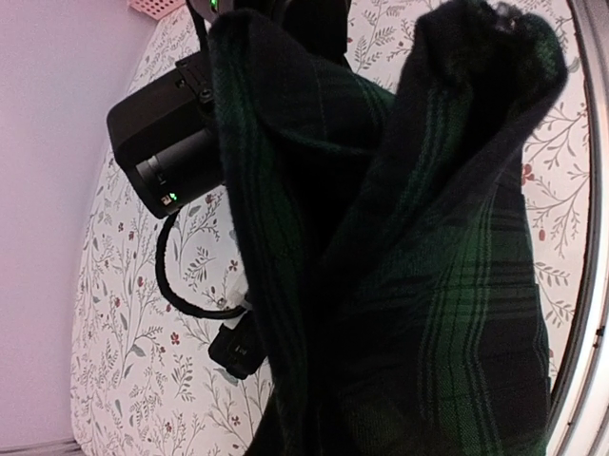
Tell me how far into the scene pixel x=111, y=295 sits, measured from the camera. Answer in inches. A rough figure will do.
approximately 17 inches

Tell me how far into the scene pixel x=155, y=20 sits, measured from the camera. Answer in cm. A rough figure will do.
approximately 57 centimeters

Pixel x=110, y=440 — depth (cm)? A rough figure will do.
approximately 41 centimeters

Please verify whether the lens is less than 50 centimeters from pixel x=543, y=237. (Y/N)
Y

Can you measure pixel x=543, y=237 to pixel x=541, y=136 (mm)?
approximately 81 millimeters

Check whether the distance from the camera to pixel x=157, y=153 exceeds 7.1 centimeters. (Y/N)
Y

